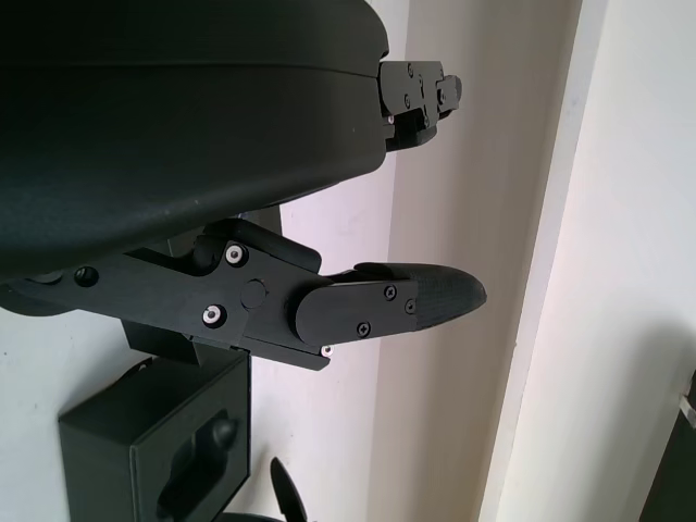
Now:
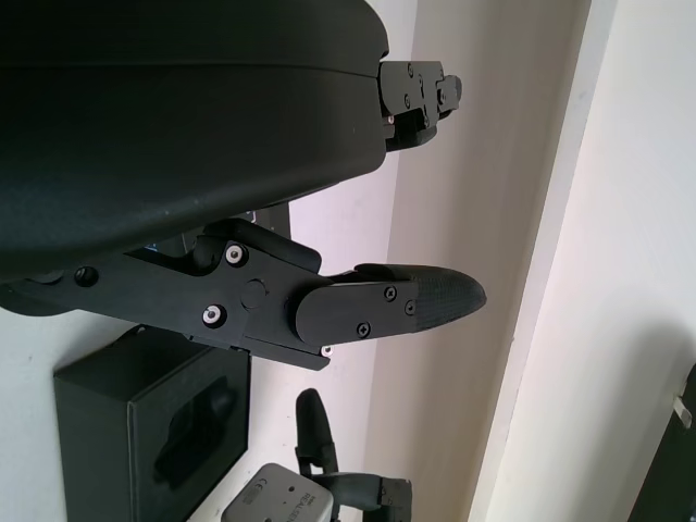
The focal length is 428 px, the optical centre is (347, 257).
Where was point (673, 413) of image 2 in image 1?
[680, 413]
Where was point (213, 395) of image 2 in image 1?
[214, 426]
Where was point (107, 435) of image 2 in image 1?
[111, 477]
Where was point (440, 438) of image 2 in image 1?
[447, 445]
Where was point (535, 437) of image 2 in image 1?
[542, 440]
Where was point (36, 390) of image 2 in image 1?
[41, 436]
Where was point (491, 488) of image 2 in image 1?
[498, 493]
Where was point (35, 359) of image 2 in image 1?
[39, 406]
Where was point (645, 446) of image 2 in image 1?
[652, 446]
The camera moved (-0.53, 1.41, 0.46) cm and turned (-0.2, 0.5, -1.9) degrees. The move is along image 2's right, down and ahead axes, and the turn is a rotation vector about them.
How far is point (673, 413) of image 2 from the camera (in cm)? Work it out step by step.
Match in image 1: (680, 413)
Lens distortion: small
Corrected for the turn = (680, 413) rotated by (0.2, -0.5, 1.9) degrees = (668, 421)
Parallax in y = 421 − 413 = 8 px, too small to triangulate
Estimated depth ≈ 69.8 cm
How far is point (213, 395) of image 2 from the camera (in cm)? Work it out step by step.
Match in image 1: (214, 426)
Lens distortion: small
Corrected for the turn = (214, 426) rotated by (0.2, -0.5, 1.9) degrees = (205, 420)
Parallax in y = 420 − 395 = 25 px
Pixels from centre = 420 − 257 = 163 px
Depth = (focal length × move down − pixels from centre × move ahead) / parallax = (428 × 1.41 − 163 × 0.46) / 25 = (603.48 − 74.98) / 25 = 528.5 / 25 = 21.1 cm
